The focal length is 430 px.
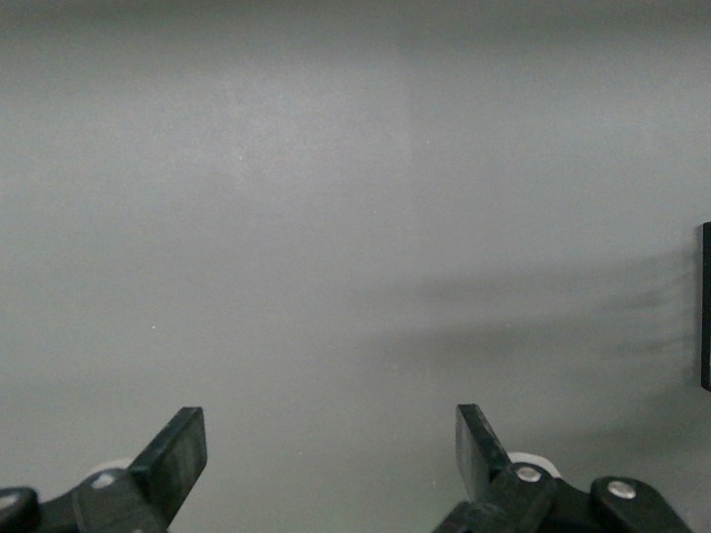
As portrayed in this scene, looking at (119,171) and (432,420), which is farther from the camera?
(432,420)

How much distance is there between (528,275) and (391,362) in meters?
0.208

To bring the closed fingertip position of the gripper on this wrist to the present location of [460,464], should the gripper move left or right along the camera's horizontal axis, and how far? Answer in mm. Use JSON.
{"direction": "right", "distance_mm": 44}

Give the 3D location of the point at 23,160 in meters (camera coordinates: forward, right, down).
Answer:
(0.525, -0.412, -0.136)

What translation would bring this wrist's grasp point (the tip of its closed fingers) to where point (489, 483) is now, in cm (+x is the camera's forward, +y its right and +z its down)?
(-5.2, 4.5, -0.6)

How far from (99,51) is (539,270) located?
23.42 inches

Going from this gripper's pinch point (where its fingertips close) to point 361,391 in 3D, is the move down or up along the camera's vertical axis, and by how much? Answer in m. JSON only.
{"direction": "down", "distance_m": 0.098}

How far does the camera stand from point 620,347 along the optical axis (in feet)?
1.845

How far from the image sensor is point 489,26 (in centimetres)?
49.4

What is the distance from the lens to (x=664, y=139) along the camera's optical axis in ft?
1.686

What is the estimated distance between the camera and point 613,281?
0.547 m

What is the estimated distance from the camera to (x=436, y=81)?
0.505 meters

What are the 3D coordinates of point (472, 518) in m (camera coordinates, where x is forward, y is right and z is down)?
(0.083, 0.022, 0.048)

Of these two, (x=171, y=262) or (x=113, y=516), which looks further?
(x=171, y=262)

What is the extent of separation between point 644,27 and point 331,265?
45.8 cm

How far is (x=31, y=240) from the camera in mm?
542

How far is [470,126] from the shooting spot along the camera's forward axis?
51.3 cm

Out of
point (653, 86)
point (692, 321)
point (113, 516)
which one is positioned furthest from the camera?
point (692, 321)

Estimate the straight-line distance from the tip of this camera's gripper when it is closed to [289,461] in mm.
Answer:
482

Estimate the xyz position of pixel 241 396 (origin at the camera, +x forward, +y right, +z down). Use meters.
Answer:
(0.577, -0.158, 0.169)

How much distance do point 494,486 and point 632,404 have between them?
596 mm

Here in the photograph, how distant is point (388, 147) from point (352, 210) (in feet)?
0.286

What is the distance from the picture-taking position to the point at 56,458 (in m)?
0.596

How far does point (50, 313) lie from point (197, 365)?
0.202 meters

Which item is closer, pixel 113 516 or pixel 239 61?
pixel 113 516

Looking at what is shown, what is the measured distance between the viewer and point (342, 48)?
499mm

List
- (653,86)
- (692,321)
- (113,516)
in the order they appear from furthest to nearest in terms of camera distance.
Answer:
(692,321) > (653,86) > (113,516)
